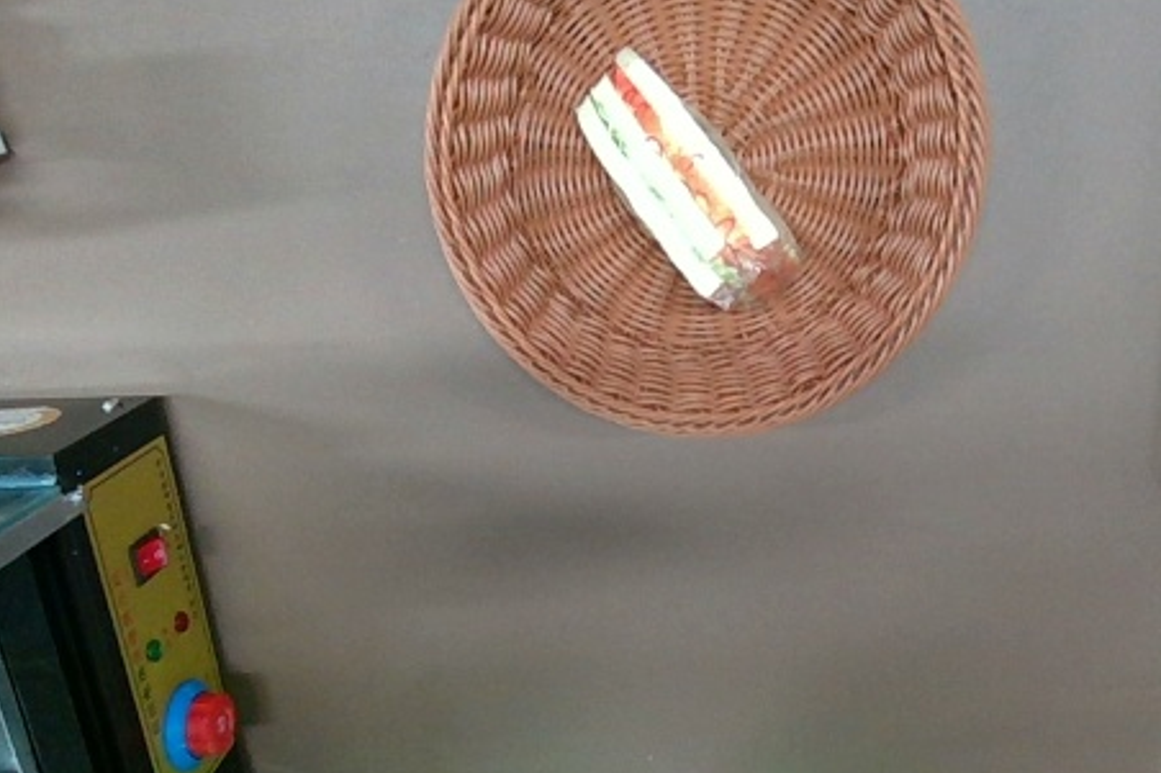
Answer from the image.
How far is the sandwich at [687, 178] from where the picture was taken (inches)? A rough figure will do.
It's roughly 19 in from the lens.

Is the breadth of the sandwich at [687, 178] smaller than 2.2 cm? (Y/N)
N.

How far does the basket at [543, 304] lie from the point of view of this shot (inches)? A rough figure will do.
Roughly 23 in.

